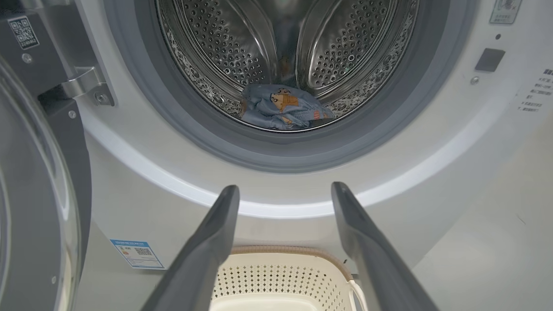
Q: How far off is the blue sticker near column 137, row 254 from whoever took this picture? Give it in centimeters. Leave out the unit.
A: 42.1
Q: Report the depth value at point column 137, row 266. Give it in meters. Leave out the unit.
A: 0.454
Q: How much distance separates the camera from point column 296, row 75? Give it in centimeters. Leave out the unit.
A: 55.8
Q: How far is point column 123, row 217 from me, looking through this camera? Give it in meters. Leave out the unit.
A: 0.350
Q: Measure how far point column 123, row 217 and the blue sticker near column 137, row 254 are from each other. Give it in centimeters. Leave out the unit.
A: 11.1
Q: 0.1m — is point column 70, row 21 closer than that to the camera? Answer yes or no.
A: no
